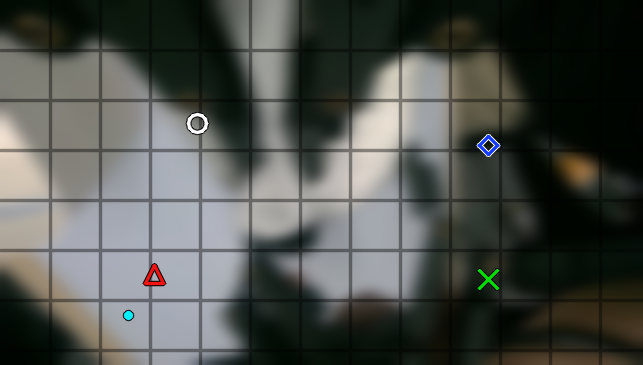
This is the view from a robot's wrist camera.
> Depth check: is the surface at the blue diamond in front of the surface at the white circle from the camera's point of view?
no
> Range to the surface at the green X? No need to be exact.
131 millimeters
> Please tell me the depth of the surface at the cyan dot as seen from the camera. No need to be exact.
488 millimeters
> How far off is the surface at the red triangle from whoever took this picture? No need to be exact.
444 millimeters
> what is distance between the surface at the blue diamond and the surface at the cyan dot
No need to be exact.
611 millimeters
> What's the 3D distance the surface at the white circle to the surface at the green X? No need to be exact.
118 millimeters
